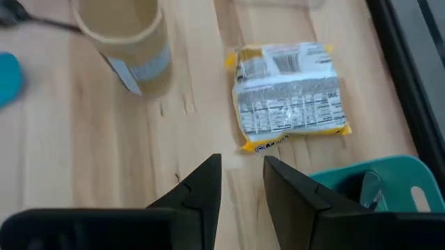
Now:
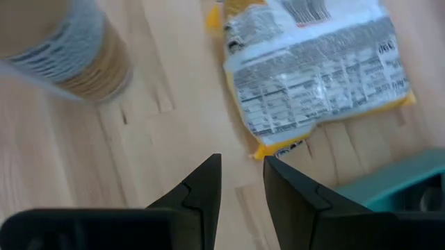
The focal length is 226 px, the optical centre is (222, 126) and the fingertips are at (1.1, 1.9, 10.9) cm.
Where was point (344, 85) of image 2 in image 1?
[302, 112]
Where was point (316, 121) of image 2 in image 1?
[283, 130]
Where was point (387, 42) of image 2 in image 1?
[334, 92]
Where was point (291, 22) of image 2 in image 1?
[276, 70]
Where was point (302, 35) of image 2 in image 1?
[282, 79]
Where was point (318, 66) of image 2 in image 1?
[288, 98]
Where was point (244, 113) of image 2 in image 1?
[240, 119]
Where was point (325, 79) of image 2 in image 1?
[292, 107]
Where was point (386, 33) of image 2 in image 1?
[333, 87]
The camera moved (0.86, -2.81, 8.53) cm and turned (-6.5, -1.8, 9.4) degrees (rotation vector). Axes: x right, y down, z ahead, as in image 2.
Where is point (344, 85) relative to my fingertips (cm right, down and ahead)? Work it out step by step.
In image 1: (302, 112)
Lens distortion: small
With the camera's turn undone = (302, 112) rotated by (6.5, 1.8, -9.4) degrees = (306, 72)
Parallax in x = 306 - 344 = -38 px
Pixels from centre = 306 - 222 = 84 px
Depth = (focal length * move right - pixels from centre * move ahead) / parallax = (226 * 0.86 - 84 * 8.53) / (-38) = (194.36 - 716.52) / (-38) = -522.16 / (-38) = 13.7 cm
Right of the camera = (x - centre x) * depth / focal length = (344 - 222) * 13.7 / 226 = 7.4 cm
Down from the camera = (y - centre y) * depth / focal length = (85 - 126) * 13.7 / 226 = -2.5 cm
Offset = (right, down, depth) - fingertips = (7.4, -2.5, 13.7) - (1.1, 1.9, 10.9) = (6.3, -4.4, 2.8) cm
Would closing now pinch that exact spot? no
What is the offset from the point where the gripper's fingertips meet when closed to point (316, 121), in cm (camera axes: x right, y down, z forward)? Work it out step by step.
In image 1: (283, 130)
Lens distortion: small
With the camera's turn undone = (283, 130) rotated by (6.5, 1.8, -9.4) degrees = (289, 94)
Parallax in x = 289 - 316 = -27 px
Pixels from centre = 289 - 222 = 67 px
Depth = (focal length * move right - pixels from centre * move ahead) / parallax = (226 * 0.86 - 67 * 8.53) / (-27) = (194.36 - 571.51) / (-27) = -377.15 / (-27) = 14.0 cm
Right of the camera = (x - centre x) * depth / focal length = (316 - 222) * 14.0 / 226 = 5.8 cm
Down from the camera = (y - centre y) * depth / focal length = (121 - 126) * 14.0 / 226 = -0.3 cm
Offset = (right, down, depth) - fingertips = (5.8, -0.3, 14.0) - (1.1, 1.9, 10.9) = (4.7, -2.2, 3.1) cm
Would closing now pinch that exact spot? no
